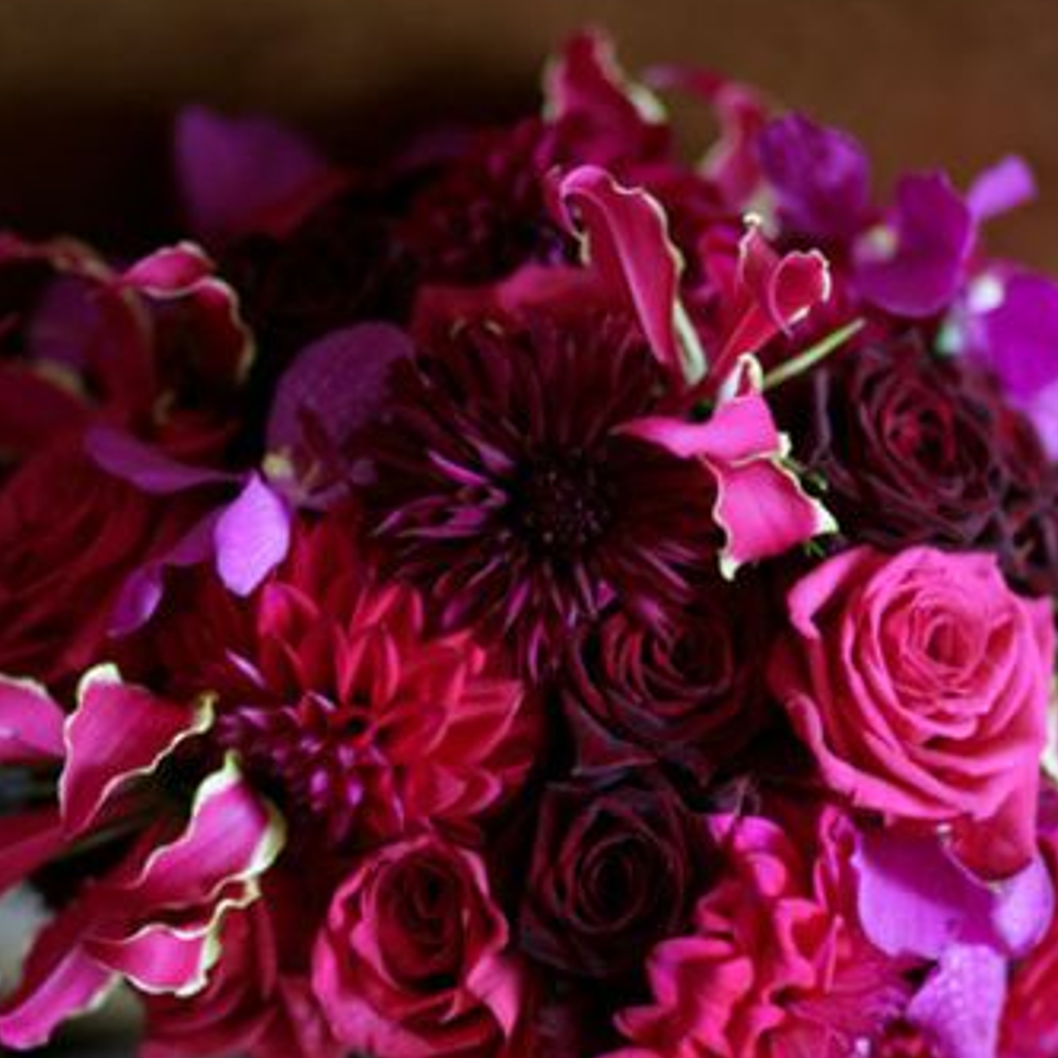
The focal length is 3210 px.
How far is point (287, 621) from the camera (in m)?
0.598
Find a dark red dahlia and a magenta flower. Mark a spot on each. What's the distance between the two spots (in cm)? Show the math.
Dark red dahlia: pixel (354, 697), depth ≈ 59.6 cm
Magenta flower: pixel (84, 811), depth ≈ 59.4 cm
Offset across the image ≈ 5.4 cm
Depth offset = 59.6 - 59.4 = 0.2 cm
Total distance = √(offset across the image² + depth offset²) = √(5.4² + 0.2²) = 5.4 cm
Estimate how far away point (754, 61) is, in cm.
74.5
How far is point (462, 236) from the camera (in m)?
0.646
